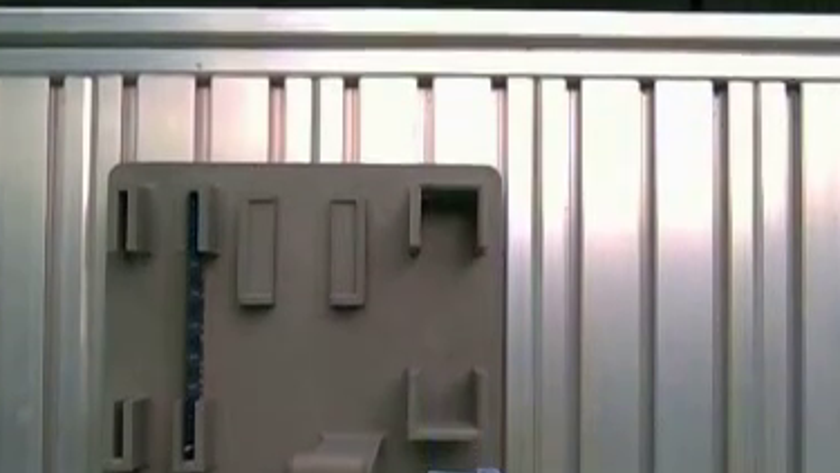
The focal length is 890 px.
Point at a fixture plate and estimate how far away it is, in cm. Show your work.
Position in the image: (305, 368)
Endpoints: (104, 371), (505, 371)
Apparent span = 505 - 104 = 401 px
Real span: about 20.9 cm
Depth = focal length * real span / apparent span = 890 * 20.9 / 401 = 46.4 cm
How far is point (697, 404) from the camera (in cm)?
47.0
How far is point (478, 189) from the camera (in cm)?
43.4
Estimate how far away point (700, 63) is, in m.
0.475
